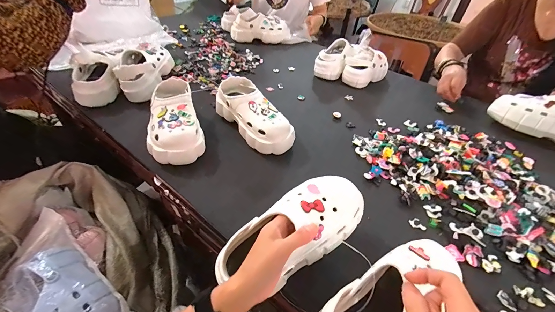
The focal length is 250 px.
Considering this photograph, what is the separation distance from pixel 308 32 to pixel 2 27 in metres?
1.094

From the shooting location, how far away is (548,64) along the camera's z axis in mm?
907

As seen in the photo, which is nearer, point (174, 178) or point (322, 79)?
point (174, 178)

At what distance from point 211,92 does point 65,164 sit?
0.438m

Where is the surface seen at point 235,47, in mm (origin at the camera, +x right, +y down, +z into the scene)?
(-179, -466, 1076)

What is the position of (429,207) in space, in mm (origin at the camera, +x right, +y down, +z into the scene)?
(311, 106, 514)

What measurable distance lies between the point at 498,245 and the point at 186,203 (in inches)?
23.85

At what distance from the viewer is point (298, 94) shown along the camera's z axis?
2.787ft

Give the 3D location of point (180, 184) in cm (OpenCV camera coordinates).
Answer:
(-21.1, 6.2, 54.4)

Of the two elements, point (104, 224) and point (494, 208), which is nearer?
point (494, 208)

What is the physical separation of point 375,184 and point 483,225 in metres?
0.212

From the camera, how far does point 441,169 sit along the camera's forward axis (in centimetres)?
57.5

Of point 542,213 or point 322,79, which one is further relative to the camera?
point 322,79

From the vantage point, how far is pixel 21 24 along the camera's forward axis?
57.4cm

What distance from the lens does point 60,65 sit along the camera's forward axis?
0.824 meters

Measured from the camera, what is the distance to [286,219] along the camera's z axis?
13.20 inches

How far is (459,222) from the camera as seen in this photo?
49.0 centimetres

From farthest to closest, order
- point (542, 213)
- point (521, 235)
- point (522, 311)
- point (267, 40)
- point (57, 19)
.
point (267, 40)
point (57, 19)
point (542, 213)
point (521, 235)
point (522, 311)

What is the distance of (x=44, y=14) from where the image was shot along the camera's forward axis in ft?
1.972

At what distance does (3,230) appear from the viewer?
1.938 ft

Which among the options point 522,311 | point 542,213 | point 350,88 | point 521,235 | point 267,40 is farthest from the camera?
point 267,40

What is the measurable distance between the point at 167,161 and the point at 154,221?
12.08 inches

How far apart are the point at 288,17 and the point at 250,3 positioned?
0.232 metres
